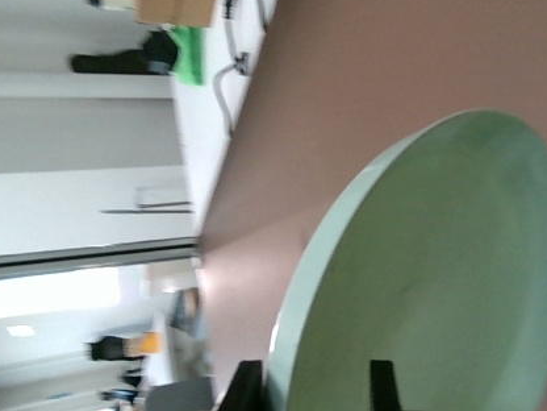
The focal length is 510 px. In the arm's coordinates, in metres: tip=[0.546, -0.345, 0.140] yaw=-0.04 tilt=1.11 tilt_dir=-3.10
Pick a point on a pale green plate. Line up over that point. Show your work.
Pale green plate: pixel (435, 270)
Where the gripper would land: (327, 386)
Offset right in the picture: about -0.017 m, after correcting for the viewing angle (in raw pixels, the point is right of the landing spot)
Offset up in the picture: about 0.025 m
Picture right, in the arm's axes = (cos(yaw), sin(yaw)) = (cos(-0.04), sin(-0.04)) = (0.999, -0.040)
Picture up, in the arm's axes = (-sin(yaw), cos(yaw)) = (0.040, 0.999)
Move = offset right * picture right + offset up * picture up = -0.017 * (0.999, -0.040) + 0.025 * (0.040, 0.999) = (-0.016, 0.026) m
Target = tip + move = (0.546, -0.345) + (-0.016, 0.026) = (0.530, -0.319) m
Distance to move = sqrt((-0.016)^2 + 0.026^2) = 0.031 m
Already lined up (within 0.02 m)? 0.031 >= 0.02, so no
